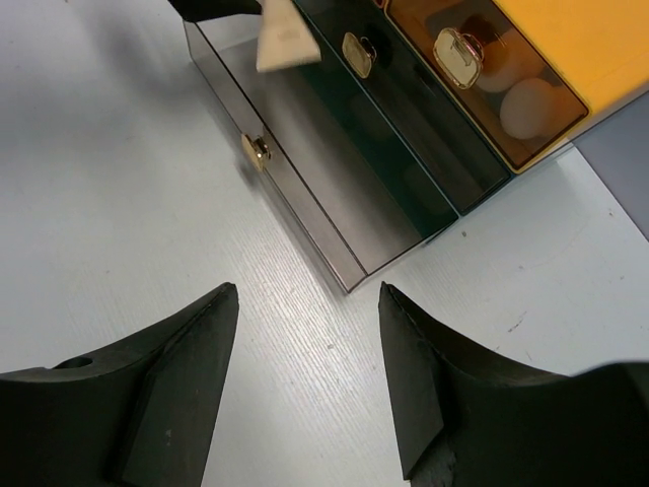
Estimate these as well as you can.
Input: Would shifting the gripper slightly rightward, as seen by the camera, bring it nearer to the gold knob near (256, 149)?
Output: No
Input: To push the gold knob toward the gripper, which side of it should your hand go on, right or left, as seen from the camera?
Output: Left
